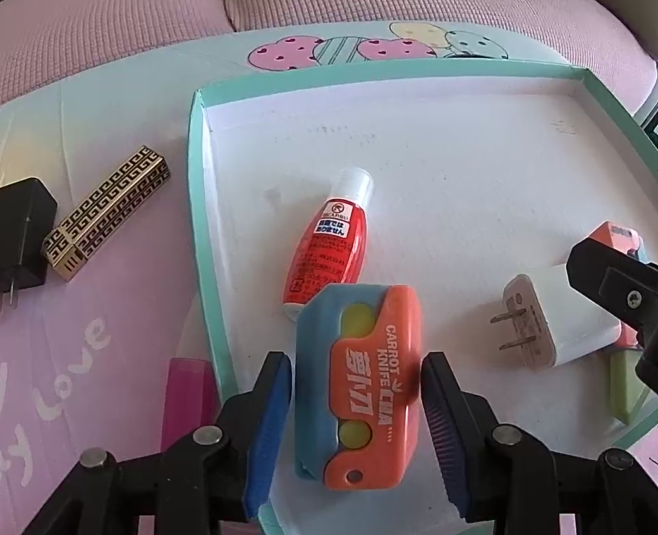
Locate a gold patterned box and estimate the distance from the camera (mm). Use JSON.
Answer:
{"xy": [109, 215], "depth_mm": 169}

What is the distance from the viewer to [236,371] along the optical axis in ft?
0.484

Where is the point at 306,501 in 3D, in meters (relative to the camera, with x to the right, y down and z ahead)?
(-0.009, 0.087, 0.127)

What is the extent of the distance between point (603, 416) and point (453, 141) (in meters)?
0.173

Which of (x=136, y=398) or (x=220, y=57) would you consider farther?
(x=220, y=57)

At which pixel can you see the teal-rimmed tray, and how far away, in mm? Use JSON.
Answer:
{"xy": [203, 209], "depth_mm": 156}

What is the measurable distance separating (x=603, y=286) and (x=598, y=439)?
9.2cm

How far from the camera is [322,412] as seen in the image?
11.0 cm

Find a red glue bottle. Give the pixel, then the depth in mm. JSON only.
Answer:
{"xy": [330, 246], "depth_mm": 154}

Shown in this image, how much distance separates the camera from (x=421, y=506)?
0.127m

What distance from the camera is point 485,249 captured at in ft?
0.589

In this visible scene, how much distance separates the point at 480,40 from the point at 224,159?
0.268 metres

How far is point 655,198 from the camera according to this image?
20.2cm

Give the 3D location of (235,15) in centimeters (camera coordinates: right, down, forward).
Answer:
(-11.2, -28.8, 37.0)

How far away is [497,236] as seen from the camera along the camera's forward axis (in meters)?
0.183

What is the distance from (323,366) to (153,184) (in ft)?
0.447

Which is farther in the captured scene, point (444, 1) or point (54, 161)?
point (444, 1)

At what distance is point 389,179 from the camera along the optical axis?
196 mm

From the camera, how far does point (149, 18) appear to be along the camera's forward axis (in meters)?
0.320

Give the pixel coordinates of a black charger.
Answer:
(14, 234)
